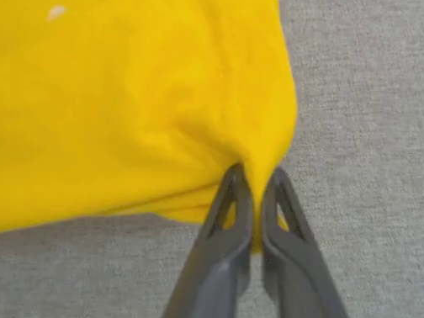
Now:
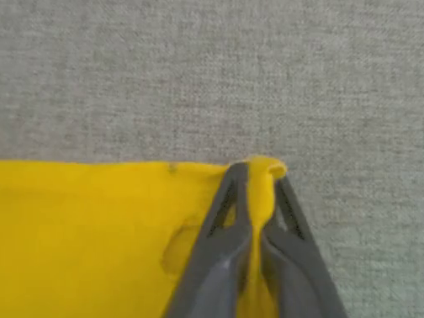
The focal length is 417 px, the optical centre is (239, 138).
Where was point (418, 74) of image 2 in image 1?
out of view
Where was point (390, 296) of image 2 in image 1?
out of view
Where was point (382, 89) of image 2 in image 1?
out of view
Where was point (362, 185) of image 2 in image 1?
out of view
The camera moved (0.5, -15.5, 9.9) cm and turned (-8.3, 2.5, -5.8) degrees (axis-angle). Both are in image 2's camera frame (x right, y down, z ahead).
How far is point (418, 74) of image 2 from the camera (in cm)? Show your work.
Same point in image 1: out of view, so can't triangulate
Estimated depth ≈ 11.0 cm
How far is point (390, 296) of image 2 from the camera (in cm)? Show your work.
Same point in image 1: out of view, so can't triangulate
Estimated depth ≈ 9.6 cm
